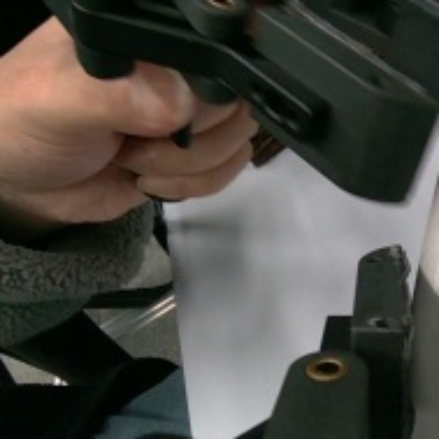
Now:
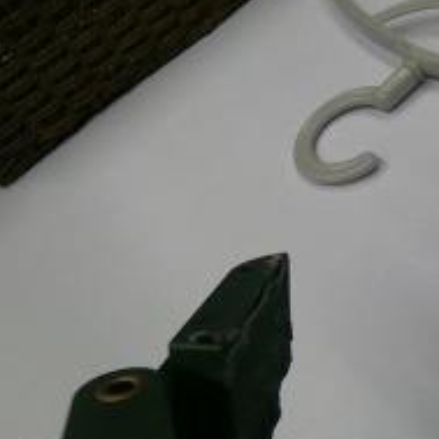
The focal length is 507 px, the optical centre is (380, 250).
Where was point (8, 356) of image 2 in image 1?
[247, 383]
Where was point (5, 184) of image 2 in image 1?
[257, 166]
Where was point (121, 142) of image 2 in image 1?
hidden
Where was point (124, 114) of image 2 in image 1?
hidden
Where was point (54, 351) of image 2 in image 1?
hidden
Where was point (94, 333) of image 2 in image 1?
hidden
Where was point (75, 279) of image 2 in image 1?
[324, 314]
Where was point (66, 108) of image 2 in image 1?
hidden
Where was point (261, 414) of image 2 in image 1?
on the gripper
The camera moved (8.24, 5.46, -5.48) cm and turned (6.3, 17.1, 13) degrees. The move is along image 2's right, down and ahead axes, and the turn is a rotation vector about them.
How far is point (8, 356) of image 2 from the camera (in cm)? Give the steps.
Match in image 1: (247, 383)
Lens distortion: too large to triangulate
Depth by eye: about 26.3 cm
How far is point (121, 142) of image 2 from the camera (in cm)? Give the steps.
Match in image 1: hidden, so can't triangulate
Depth by eye: about 34.5 cm
